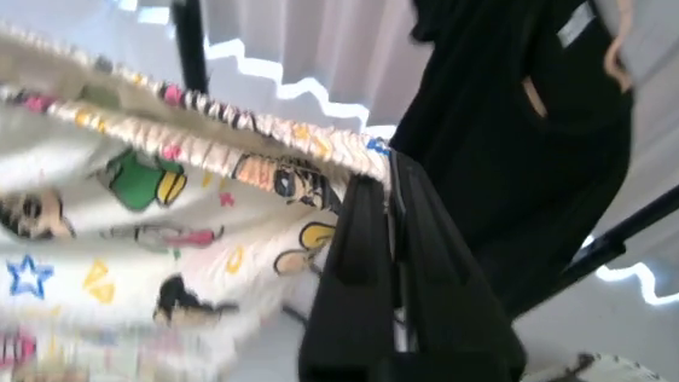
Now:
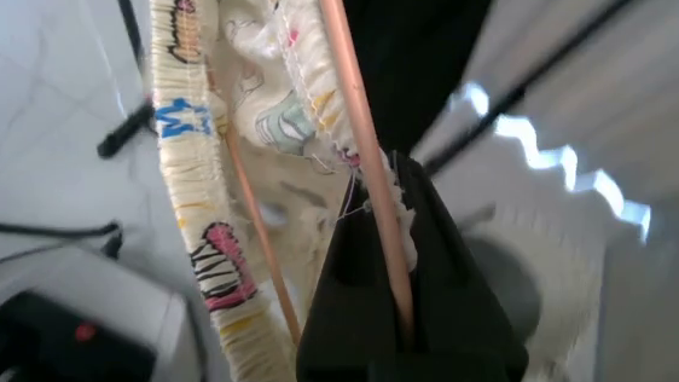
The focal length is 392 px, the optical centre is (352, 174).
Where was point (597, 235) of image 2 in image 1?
out of view
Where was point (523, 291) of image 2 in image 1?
out of view
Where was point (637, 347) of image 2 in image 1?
out of view
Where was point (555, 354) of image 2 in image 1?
out of view
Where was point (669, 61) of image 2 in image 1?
out of view
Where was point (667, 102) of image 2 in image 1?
out of view
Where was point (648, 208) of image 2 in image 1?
out of view
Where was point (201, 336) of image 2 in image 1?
out of view
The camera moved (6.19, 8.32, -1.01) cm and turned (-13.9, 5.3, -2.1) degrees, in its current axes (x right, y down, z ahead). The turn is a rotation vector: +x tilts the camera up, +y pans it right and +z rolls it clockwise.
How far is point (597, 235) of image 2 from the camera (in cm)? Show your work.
Match in image 1: out of view, so can't triangulate
Depth ≈ 144.3 cm
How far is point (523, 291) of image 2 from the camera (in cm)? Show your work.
Match in image 1: out of view, so can't triangulate
Depth ≈ 97.6 cm
